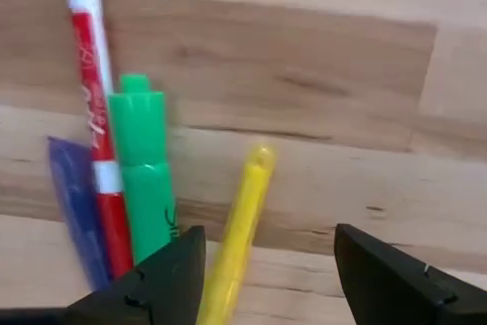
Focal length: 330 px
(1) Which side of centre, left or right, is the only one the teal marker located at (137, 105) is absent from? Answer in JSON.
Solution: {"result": "right"}
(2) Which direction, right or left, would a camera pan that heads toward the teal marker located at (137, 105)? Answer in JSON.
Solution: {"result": "left"}
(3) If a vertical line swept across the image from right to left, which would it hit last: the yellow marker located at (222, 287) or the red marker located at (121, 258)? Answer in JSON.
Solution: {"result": "the red marker"}
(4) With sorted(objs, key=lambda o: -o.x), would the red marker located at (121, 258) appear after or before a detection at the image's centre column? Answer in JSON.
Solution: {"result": "after"}
